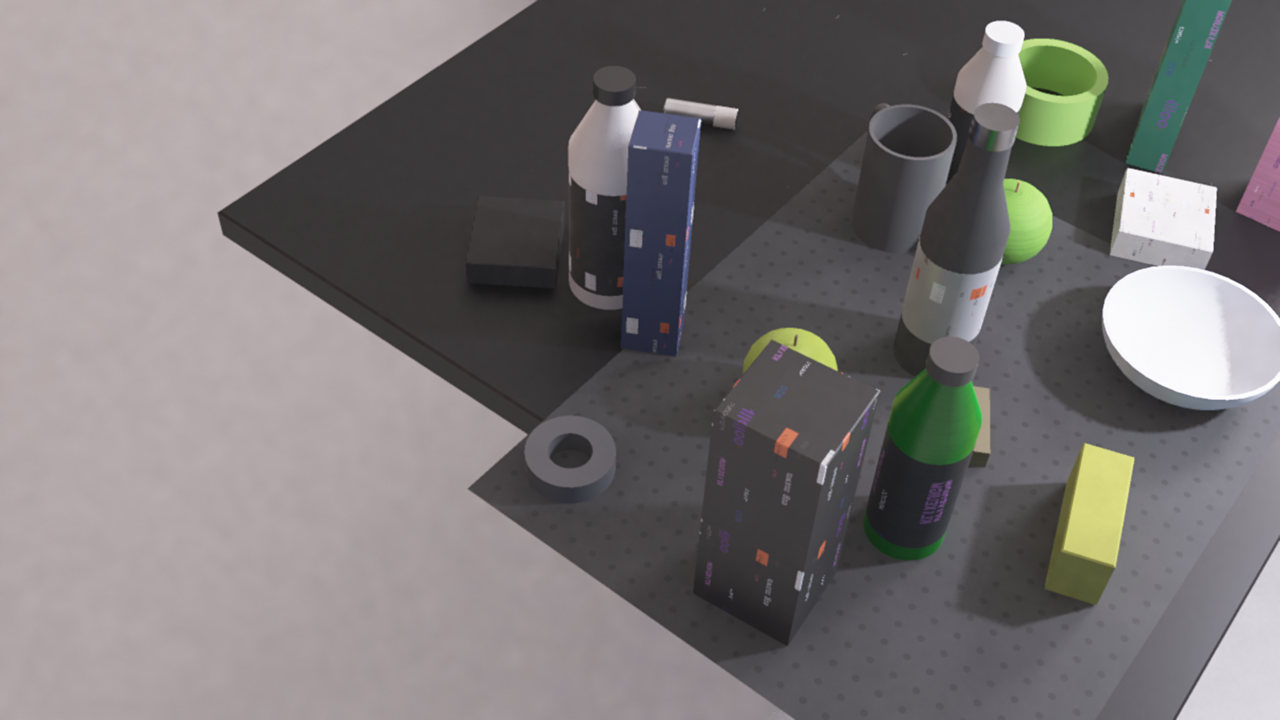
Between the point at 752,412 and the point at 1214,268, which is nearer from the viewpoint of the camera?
the point at 752,412

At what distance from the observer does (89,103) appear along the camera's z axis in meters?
2.535

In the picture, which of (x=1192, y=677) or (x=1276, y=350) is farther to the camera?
(x=1276, y=350)

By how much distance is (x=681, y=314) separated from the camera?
1.078 meters

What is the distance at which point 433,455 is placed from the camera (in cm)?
203.1

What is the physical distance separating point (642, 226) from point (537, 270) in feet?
0.499

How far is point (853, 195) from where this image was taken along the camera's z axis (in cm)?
123.0

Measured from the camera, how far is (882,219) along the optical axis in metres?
1.161

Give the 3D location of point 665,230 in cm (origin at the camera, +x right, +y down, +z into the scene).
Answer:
(1.8, -9.1, 100.1)

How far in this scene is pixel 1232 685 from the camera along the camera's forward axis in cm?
182.6

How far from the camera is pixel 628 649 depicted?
1.831 meters

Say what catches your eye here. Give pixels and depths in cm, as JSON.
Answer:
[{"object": "bowl", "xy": [1192, 337], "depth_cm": 112.3}]

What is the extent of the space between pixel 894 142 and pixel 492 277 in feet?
1.151

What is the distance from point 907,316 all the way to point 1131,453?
19.2cm

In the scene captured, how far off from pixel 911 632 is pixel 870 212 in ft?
1.234

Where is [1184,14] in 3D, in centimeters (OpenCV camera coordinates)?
(44.2, -28.0, 115.4)

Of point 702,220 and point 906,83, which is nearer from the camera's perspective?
point 702,220

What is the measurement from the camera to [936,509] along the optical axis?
3.067ft
